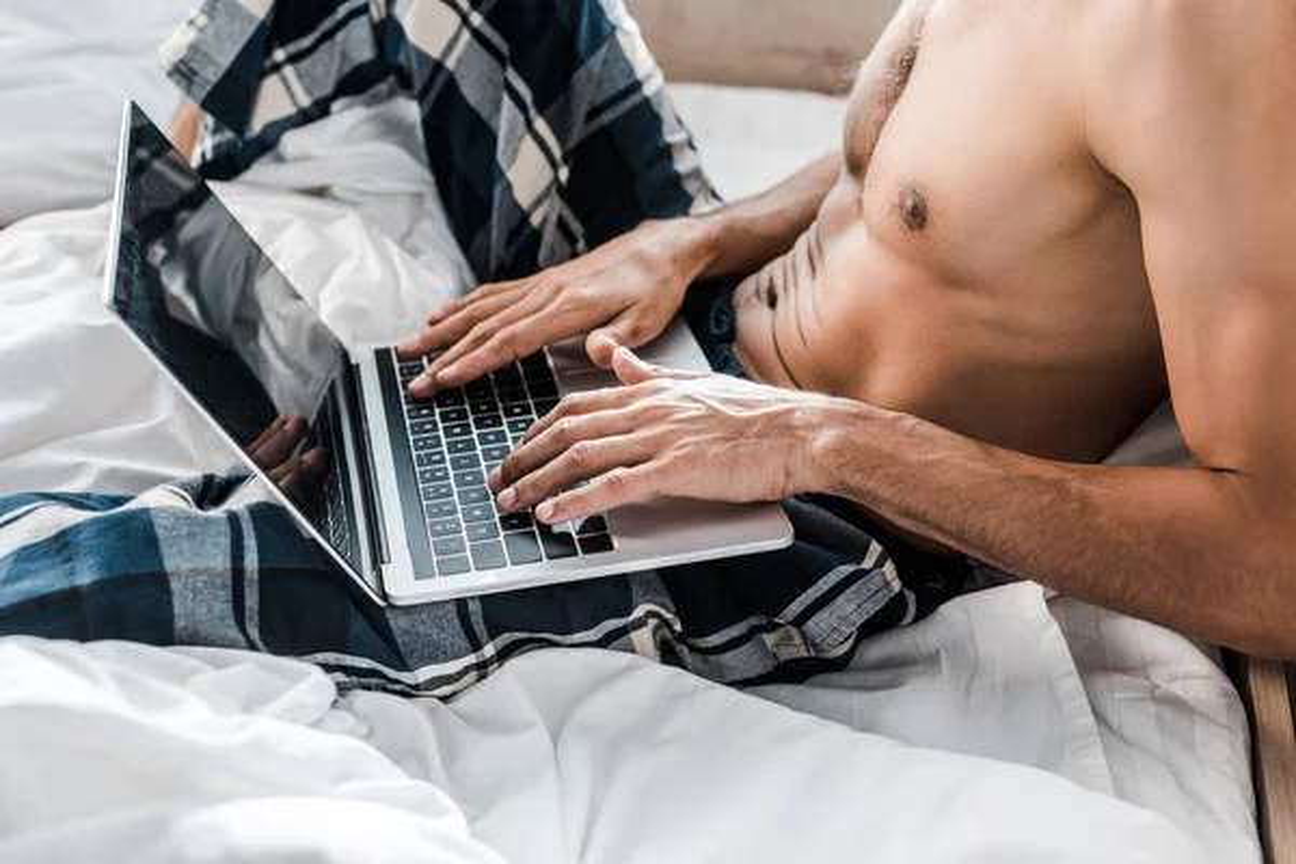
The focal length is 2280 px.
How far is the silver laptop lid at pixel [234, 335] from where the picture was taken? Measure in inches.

46.0 inches

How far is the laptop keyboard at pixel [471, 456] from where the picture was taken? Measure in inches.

48.2 inches

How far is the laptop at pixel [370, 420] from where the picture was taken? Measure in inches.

49.3 inches

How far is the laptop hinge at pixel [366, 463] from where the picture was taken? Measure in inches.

48.2 inches

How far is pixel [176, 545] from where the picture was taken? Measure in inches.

43.5 inches

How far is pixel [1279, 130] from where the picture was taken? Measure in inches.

40.0 inches

